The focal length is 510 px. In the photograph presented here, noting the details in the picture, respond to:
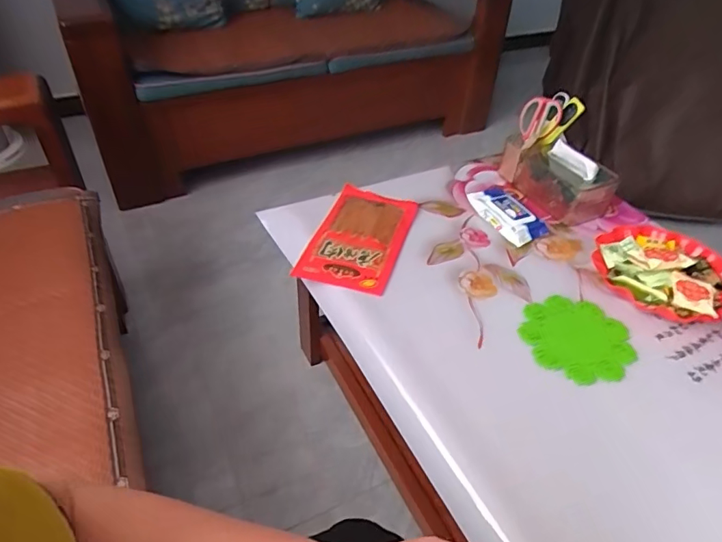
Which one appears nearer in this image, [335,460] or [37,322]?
[37,322]

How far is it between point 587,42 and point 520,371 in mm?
1542

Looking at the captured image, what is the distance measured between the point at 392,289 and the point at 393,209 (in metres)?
0.230

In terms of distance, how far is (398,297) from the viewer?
2.745 ft

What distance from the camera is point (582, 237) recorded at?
0.986m

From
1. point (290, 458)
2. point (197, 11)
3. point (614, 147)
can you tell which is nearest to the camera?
point (290, 458)

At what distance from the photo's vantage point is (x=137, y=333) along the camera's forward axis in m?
1.358

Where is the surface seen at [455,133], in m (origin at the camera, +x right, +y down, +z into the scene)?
(0.399, -0.585, 2.176)

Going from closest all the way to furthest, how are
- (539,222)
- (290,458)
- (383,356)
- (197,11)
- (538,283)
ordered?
(383,356) → (538,283) → (539,222) → (290,458) → (197,11)

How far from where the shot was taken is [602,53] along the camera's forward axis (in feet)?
5.811

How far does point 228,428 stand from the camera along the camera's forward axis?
1.134 m

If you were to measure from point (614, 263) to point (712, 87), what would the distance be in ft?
3.721

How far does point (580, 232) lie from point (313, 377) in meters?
0.674

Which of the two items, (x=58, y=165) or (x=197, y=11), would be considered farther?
(x=197, y=11)

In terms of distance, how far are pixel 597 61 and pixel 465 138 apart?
0.568 m

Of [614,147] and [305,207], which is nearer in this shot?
[305,207]

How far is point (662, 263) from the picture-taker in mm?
866

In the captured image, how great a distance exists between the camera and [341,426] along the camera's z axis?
1.134m

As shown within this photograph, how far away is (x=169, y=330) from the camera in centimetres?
138.6

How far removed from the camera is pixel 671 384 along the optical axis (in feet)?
2.463

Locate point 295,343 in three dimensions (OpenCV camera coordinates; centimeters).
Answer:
(-16.5, 18.0, 128.0)

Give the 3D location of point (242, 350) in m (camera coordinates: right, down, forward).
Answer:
(-0.302, 0.203, 1.304)

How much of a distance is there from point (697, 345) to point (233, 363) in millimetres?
974
